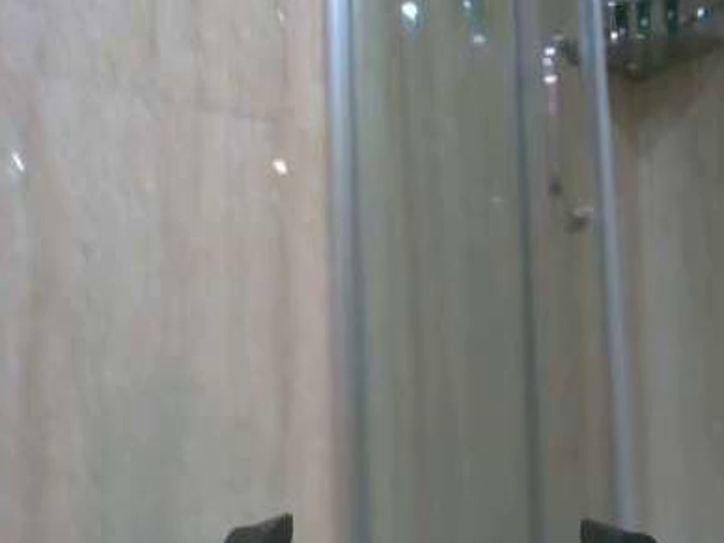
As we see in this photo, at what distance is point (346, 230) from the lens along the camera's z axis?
986 mm

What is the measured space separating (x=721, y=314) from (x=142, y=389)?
1.174 m

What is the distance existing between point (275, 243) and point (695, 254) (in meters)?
0.973

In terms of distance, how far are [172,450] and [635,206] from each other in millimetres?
1147

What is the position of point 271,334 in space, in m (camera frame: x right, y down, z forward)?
(-0.137, 0.074, 0.929)

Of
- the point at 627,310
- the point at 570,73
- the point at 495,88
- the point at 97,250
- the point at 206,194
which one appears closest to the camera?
the point at 570,73

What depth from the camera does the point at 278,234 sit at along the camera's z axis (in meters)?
0.951

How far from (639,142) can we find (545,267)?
38.36 inches

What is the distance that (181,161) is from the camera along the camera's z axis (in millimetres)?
887

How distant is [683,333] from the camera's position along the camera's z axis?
1.348 meters

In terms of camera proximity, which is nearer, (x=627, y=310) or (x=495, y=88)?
(x=495, y=88)

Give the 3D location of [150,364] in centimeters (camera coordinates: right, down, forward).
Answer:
(-28.6, 9.6, 83.7)

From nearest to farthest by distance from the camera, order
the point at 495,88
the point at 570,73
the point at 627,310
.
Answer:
the point at 570,73 < the point at 495,88 < the point at 627,310

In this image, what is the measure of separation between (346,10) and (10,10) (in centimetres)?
47.0

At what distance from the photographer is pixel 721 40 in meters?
1.314

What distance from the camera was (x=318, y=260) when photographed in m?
0.980

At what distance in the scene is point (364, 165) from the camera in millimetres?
1007

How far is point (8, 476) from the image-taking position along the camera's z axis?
0.742m

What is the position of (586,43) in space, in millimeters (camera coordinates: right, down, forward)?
(240, -182, 650)

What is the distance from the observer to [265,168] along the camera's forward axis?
951 millimetres

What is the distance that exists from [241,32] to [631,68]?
96.3 centimetres

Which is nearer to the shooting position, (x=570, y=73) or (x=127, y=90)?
(x=570, y=73)

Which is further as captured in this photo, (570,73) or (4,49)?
(4,49)
